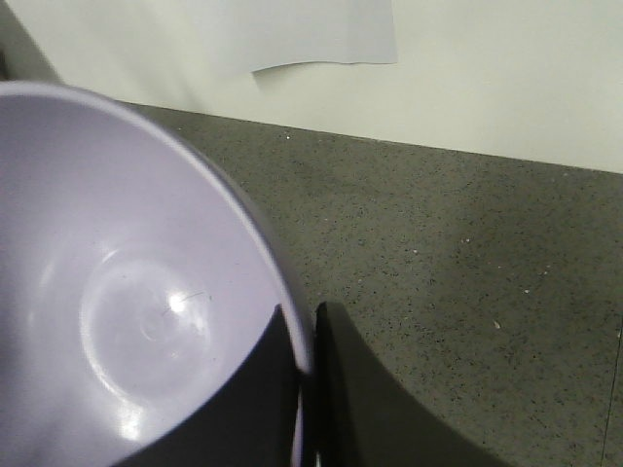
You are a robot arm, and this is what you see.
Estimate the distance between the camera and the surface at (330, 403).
8.0 cm
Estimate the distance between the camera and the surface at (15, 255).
15.0 cm
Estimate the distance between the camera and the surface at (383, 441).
6.4 cm
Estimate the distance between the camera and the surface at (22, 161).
13.4 cm
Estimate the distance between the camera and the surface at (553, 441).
35.5 cm
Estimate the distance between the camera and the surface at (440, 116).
50.9 cm
